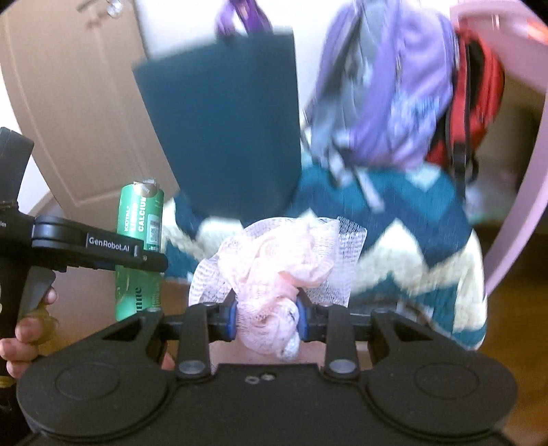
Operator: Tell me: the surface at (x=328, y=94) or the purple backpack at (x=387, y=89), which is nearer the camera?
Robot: The purple backpack at (x=387, y=89).
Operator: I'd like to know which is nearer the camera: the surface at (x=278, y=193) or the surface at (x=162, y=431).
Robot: The surface at (x=162, y=431).
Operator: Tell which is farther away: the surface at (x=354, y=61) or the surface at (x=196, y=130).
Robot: The surface at (x=354, y=61).
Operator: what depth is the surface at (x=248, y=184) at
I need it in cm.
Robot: Roughly 35.6 cm.
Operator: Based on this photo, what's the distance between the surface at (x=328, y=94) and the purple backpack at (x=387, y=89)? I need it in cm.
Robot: Roughly 17.3 cm.
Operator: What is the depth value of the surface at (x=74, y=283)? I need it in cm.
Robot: Roughly 86.2 cm.
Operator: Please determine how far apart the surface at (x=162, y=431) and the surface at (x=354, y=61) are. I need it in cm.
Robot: Roughly 52.2 cm.
